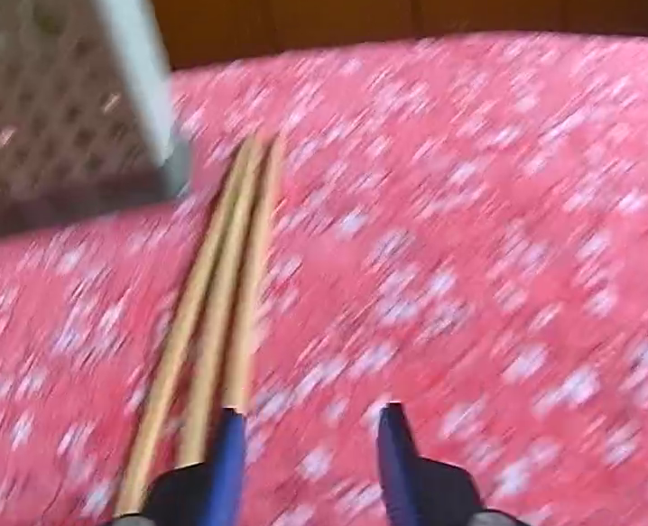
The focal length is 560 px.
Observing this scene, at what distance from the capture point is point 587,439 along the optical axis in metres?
0.16

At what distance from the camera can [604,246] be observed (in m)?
0.21

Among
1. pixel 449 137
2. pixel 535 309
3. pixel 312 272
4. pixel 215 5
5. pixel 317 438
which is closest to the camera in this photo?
pixel 317 438

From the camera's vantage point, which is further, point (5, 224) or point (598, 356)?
point (5, 224)

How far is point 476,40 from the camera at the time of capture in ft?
1.17

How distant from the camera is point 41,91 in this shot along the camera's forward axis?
21.5 cm

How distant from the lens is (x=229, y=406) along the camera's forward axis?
0.601 feet

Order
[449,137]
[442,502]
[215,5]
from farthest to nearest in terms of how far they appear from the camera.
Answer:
[215,5]
[449,137]
[442,502]

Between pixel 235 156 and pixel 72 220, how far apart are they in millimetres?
92

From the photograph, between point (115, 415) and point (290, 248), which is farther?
point (290, 248)

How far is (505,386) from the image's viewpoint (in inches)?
7.00

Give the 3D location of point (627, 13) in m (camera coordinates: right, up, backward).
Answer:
(0.873, 0.725, -1.316)

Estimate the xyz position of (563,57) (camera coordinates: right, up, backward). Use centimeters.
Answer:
(16.1, 13.9, -33.2)

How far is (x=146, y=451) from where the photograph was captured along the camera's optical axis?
0.17 meters

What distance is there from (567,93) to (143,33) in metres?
0.24

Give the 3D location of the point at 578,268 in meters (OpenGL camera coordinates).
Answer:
(0.102, -0.002, -0.208)

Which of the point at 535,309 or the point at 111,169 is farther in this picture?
the point at 111,169

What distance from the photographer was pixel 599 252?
0.699ft

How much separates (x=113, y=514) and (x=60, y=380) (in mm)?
65

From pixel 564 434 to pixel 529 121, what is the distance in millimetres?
183

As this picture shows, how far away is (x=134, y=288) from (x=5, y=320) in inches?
2.63

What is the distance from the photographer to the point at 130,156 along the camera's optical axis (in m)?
0.25

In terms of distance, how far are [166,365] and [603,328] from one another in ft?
0.53
